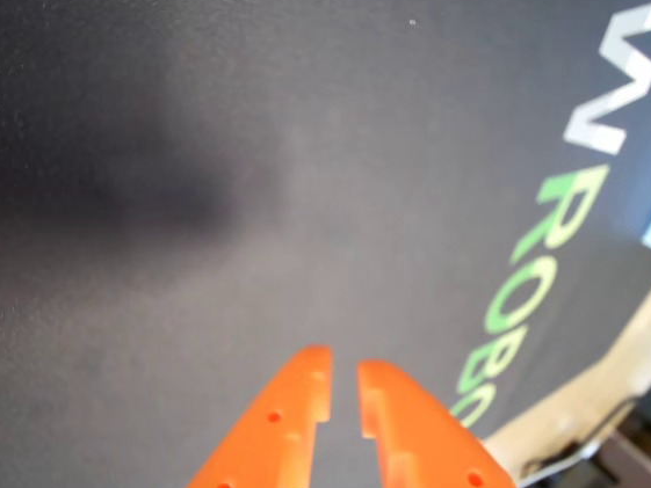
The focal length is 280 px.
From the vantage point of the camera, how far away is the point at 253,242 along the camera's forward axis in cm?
13.8

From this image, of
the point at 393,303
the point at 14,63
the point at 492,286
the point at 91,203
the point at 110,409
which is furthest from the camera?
the point at 492,286

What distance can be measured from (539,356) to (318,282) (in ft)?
1.341

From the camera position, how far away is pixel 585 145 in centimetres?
24.1

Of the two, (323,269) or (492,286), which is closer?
(323,269)

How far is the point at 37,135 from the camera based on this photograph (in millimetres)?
87

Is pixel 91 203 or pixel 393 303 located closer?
pixel 91 203

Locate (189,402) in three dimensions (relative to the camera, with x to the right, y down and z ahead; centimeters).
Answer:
(-7.7, 9.0, 16.1)

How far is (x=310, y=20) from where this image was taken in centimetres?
11.0

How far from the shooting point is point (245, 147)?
119 mm

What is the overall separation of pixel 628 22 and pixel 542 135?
105mm

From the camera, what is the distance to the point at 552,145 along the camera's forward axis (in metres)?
0.220

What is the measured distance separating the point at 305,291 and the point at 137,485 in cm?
15.5

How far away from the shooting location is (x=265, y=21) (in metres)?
0.104

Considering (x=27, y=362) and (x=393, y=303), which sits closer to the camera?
(x=27, y=362)

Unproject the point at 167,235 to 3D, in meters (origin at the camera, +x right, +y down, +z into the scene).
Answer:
(-0.066, -0.003, 0.119)

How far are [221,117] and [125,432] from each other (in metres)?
0.167

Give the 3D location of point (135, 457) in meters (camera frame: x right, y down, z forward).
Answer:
(-0.107, 0.120, 0.159)

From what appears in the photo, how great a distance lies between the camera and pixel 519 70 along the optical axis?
0.172 metres

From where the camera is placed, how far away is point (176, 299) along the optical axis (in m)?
0.132

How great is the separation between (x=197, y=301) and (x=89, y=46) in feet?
0.340

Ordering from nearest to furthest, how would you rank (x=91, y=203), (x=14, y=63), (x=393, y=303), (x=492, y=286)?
(x=14, y=63) → (x=91, y=203) → (x=393, y=303) → (x=492, y=286)

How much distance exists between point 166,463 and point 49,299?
12.9 centimetres
